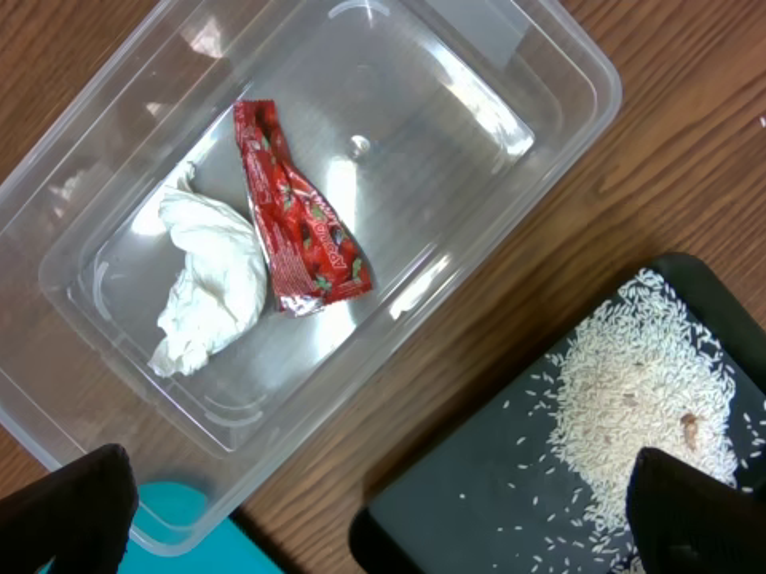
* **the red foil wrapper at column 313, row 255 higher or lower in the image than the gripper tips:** Higher.
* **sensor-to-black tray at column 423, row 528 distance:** 354 millimetres.
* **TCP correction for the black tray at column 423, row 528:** 30 millimetres right and 228 millimetres down.
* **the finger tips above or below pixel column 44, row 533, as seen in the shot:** Above.
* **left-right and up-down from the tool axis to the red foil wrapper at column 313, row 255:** 41 millimetres left and 43 millimetres down.
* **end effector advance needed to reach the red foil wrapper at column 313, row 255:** 221 millimetres.
